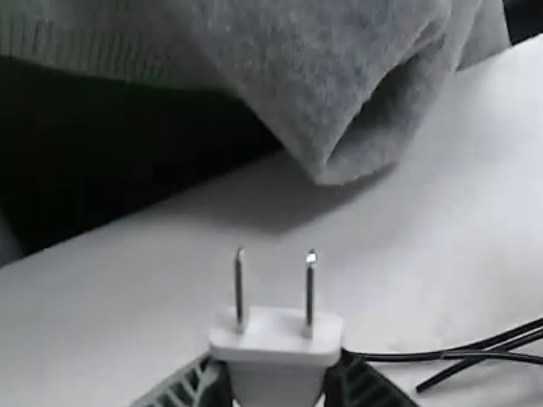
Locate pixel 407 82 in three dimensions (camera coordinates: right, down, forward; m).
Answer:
(0.079, -0.070, 0.361)

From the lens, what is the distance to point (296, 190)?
38.1 centimetres

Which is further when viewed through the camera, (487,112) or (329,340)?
(487,112)

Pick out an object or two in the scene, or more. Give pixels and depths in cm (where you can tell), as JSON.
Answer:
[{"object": "white two-prong plug", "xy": [274, 332], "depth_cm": 12.3}, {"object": "grey cloth", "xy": [187, 47]}]

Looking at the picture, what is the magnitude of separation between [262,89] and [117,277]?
0.136m

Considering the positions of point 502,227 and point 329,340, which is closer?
point 329,340

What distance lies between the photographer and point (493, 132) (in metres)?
0.381

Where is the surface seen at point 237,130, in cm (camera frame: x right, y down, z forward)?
(-2.4, -5.1, 43.3)

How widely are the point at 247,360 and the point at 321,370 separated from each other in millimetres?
15

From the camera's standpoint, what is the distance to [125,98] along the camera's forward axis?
0.409m

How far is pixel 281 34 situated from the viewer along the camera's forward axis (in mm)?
322

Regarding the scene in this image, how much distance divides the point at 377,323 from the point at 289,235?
3.33 inches

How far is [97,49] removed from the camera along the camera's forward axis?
363 mm

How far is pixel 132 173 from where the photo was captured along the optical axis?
1.420 feet

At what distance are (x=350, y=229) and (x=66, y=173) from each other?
0.210m

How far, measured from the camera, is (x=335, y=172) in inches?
13.75

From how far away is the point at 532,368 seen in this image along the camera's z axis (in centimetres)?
24.5

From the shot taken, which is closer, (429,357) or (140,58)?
(429,357)
